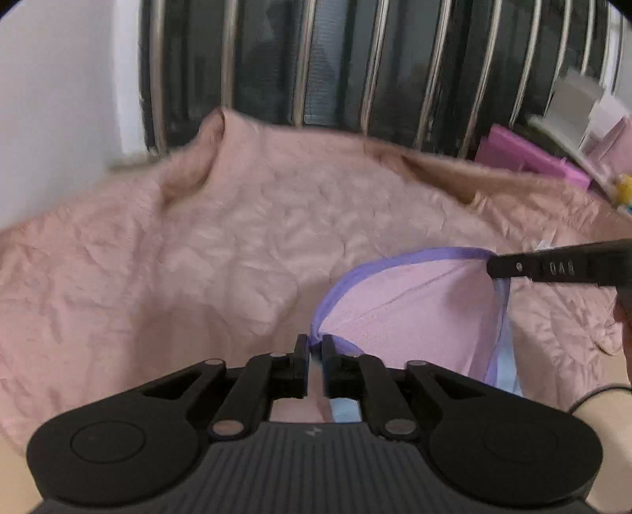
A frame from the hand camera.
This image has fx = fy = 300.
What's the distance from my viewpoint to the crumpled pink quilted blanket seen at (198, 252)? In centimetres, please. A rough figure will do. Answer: about 33 cm
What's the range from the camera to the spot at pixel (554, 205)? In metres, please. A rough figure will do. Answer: about 0.40 m
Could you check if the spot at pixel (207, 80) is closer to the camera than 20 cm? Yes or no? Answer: no
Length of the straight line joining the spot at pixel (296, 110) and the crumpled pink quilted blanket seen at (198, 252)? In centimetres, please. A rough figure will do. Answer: about 38 cm
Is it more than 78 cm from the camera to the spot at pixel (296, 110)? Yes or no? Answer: no
